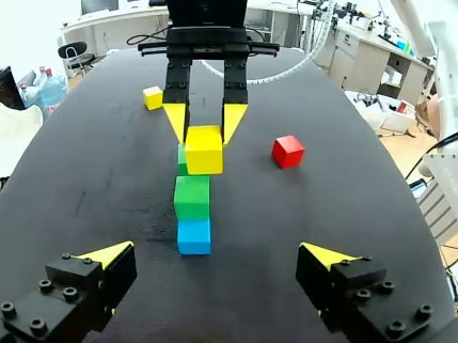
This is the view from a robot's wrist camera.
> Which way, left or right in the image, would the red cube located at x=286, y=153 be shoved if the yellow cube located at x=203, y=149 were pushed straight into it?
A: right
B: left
A
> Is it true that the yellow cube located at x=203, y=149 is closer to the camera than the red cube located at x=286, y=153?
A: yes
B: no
A
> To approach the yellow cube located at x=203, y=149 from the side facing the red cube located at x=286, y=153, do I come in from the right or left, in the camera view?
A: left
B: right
B
